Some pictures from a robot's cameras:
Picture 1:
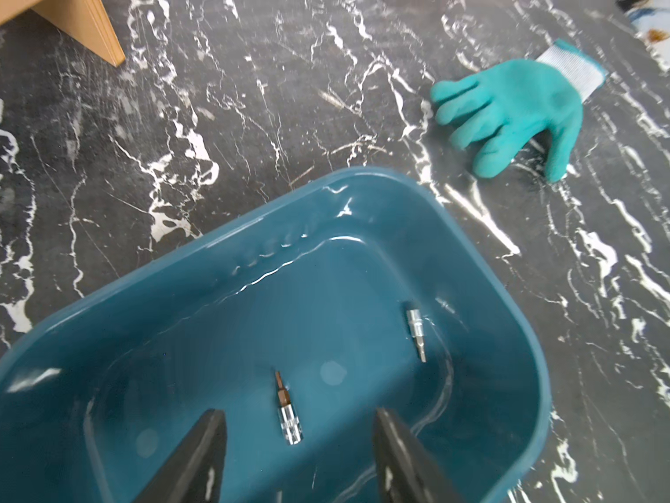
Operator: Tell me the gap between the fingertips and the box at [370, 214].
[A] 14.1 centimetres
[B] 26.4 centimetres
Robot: [A] 14.1 centimetres
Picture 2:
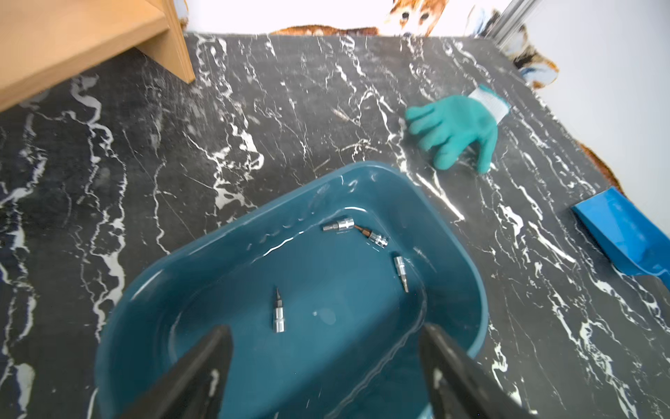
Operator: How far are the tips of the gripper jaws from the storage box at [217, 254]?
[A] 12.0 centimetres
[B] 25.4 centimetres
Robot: [A] 12.0 centimetres
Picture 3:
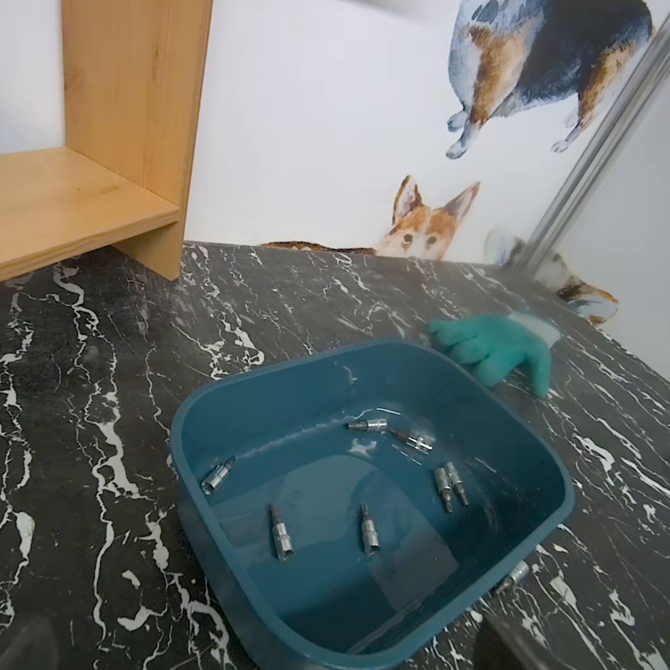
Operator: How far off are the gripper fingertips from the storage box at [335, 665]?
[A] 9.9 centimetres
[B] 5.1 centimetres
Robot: [A] 9.9 centimetres
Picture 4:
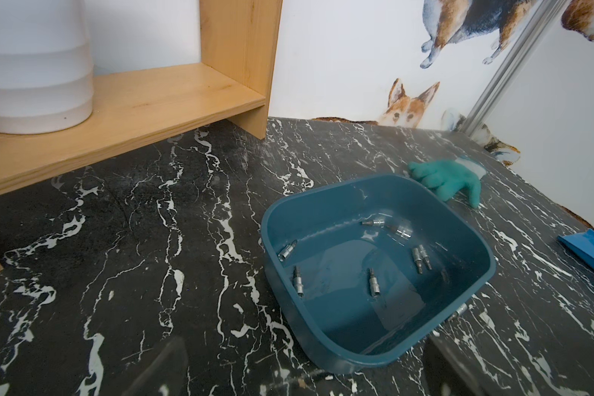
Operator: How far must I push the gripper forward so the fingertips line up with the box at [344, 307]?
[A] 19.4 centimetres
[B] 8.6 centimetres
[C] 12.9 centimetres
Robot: [C] 12.9 centimetres
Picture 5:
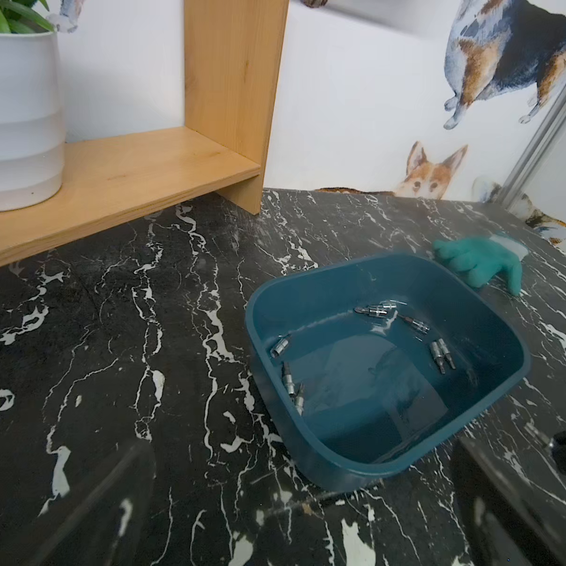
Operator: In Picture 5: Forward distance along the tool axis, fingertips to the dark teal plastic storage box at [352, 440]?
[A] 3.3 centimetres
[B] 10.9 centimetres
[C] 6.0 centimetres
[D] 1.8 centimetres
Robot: [B] 10.9 centimetres
